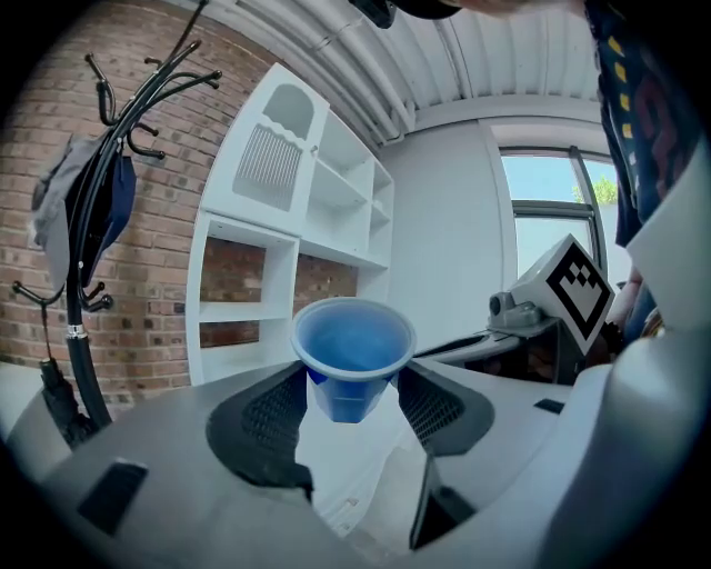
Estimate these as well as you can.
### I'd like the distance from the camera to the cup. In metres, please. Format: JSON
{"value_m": 0.108}

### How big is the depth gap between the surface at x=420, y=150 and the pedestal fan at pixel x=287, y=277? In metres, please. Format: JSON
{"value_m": null}

